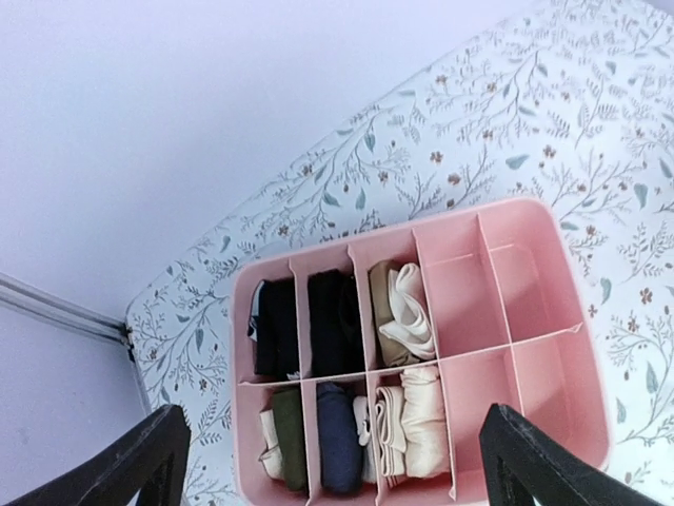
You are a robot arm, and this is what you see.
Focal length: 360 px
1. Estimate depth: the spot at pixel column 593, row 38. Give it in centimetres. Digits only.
40.5
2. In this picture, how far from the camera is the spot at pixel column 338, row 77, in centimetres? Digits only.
43.6
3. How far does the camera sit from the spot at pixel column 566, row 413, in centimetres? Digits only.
25.8
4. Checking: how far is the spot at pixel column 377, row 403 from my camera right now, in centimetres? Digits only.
27.9
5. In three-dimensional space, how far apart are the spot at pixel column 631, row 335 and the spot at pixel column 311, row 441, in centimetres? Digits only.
31.9
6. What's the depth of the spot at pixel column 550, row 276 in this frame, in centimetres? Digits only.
28.9
